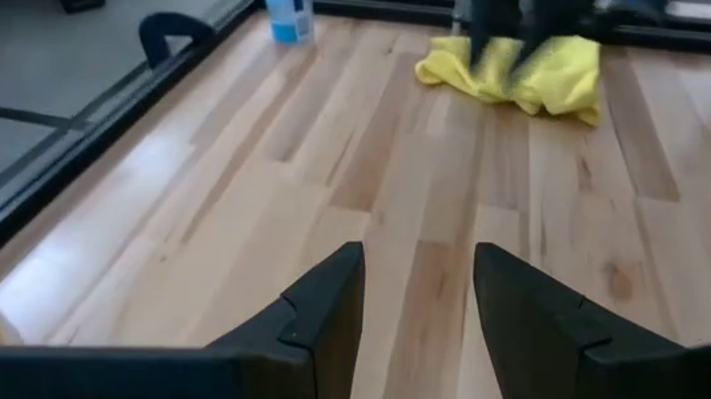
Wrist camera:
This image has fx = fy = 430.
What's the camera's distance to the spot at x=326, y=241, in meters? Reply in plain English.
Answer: The distance between the camera and the spot at x=326, y=241 comes out to 0.352 m.
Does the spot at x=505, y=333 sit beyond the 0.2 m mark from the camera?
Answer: Nope.
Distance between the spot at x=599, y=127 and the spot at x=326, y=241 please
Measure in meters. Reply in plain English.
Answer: The 3D distance between the spot at x=599, y=127 and the spot at x=326, y=241 comes to 0.317 m.
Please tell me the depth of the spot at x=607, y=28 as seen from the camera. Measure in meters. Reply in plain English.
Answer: In camera coordinates, the spot at x=607, y=28 has a depth of 0.560 m.
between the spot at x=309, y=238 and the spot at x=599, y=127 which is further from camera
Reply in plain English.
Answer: Comparing the spot at x=599, y=127 and the spot at x=309, y=238, the more distant object is the spot at x=599, y=127.
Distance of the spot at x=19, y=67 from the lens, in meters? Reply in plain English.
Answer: In camera coordinates, the spot at x=19, y=67 has a depth of 2.343 m.
